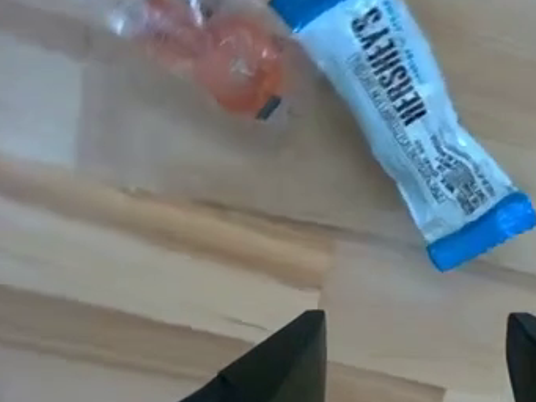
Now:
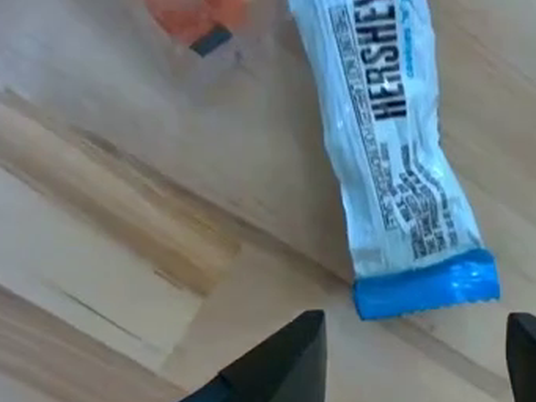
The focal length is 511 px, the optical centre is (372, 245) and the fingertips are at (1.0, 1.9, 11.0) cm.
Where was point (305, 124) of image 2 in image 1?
[354, 144]
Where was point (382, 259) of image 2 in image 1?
[443, 224]
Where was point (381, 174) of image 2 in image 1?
[422, 164]
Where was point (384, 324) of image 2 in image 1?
[459, 268]
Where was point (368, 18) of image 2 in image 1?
[377, 53]
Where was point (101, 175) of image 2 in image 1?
[219, 226]
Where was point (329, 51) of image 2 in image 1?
[356, 89]
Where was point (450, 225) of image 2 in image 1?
[485, 182]
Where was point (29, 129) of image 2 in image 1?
[160, 211]
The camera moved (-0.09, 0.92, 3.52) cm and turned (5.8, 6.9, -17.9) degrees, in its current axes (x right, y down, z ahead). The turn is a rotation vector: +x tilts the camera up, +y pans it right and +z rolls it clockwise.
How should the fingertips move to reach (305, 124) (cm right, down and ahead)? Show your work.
In image 1: (354, 144)
Lens distortion: small
With the camera's turn undone = (354, 144) rotated by (-5.8, -6.9, 17.9) degrees = (317, 185)
Shift in y = 185 − 124 = 61 px
Pixels from centre = 185 − 245 = -60 px
Depth = (focal length × move down − pixels from centre × move ahead) / shift = (511 × 0.92 − (-60) × 3.52) / 61 = (470.12 − (-211.2)) / 61 = 681.32 / 61 = 11.2 cm
Right of the camera = (x − centre x) × depth / focal length = (305 − 372) × 11.2 / 511 = -1.5 cm
Down from the camera = (y − centre y) × depth / focal length = (124 − 245) × 11.2 / 511 = -2.7 cm
From the fingertips = (right, down, depth) − fingertips = (-1.5, -2.7, 11.2) − (1.0, 1.9, 11.0) = (-2.5, -4.6, 0.2) cm
Between the fingers? no
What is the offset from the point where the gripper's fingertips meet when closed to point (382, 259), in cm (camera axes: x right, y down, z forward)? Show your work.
In image 1: (443, 224)
Lens distortion: small
With the camera's turn undone = (443, 224) rotated by (-5.8, -6.9, 17.9) degrees = (377, 288)
Shift in y = 288 − 259 = 29 px
Pixels from centre = 288 − 245 = 43 px
Depth = (focal length × move down − pixels from centre × move ahead) / shift = (511 × 0.92 − 43 × 3.52) / 29 = (470.12 − 151.36) / 29 = 318.76 / 29 = 11.0 cm
Right of the camera = (x − centre x) × depth / focal length = (382 − 372) × 11.0 / 511 = 0.2 cm
Down from the camera = (y − centre y) × depth / focal length = (259 − 245) × 11.0 / 511 = 0.3 cm
From the fingertips = (right, down, depth) − fingertips = (0.2, 0.3, 11.0) − (1.0, 1.9, 11.0) = (-0.8, -1.6, 0.0) cm
Between the fingers? maybe
